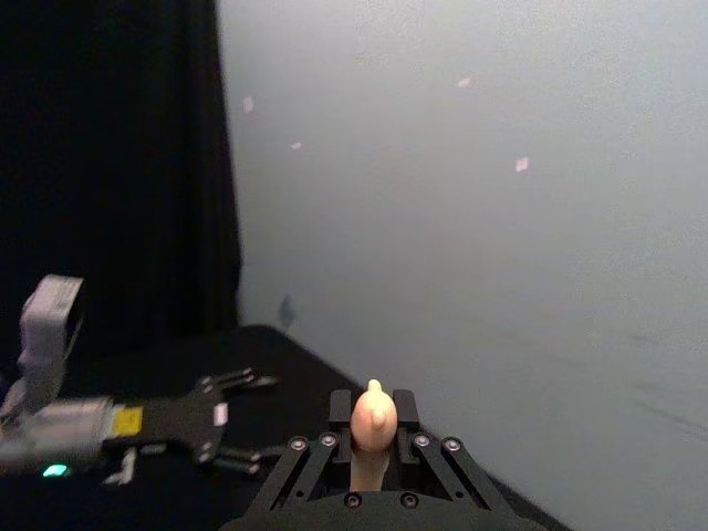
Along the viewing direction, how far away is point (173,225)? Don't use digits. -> ninety-six centimetres
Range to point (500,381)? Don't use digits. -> forty-nine centimetres
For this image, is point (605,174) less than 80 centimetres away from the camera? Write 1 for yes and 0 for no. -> 1
